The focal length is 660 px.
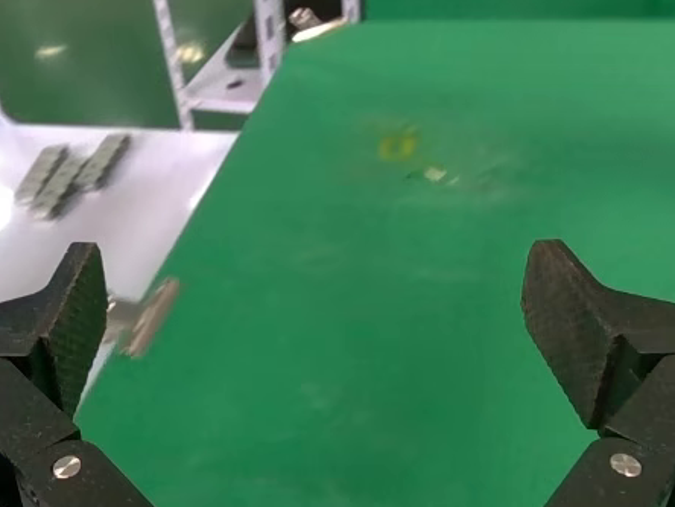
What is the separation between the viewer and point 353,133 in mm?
642

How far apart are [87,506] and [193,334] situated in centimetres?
37.7

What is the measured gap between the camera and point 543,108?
0.664m

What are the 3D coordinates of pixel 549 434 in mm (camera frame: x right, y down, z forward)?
(117, 101, 389)

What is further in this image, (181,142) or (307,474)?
(181,142)

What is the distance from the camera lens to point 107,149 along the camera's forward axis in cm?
80.9

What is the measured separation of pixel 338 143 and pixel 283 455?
0.331 m

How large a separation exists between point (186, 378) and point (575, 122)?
43.8cm

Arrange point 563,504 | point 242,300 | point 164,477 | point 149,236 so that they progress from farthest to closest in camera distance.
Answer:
1. point 149,236
2. point 242,300
3. point 164,477
4. point 563,504

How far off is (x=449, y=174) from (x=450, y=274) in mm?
127

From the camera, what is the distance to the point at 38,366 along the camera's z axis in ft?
0.375

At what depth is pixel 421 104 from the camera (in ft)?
2.234

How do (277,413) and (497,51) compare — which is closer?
(277,413)

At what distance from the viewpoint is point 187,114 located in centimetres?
159.7

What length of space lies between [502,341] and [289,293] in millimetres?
147

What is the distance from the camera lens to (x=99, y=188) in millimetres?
772

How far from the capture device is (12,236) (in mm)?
711

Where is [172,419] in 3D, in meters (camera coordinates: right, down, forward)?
(-0.101, 0.101, 0.398)

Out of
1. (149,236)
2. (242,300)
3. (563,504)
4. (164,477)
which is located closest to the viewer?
(563,504)

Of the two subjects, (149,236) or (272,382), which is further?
(149,236)

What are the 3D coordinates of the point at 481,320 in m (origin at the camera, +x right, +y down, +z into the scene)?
(0.094, 0.044, 0.457)

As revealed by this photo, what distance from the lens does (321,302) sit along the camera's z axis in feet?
1.548

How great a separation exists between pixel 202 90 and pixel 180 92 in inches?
2.27
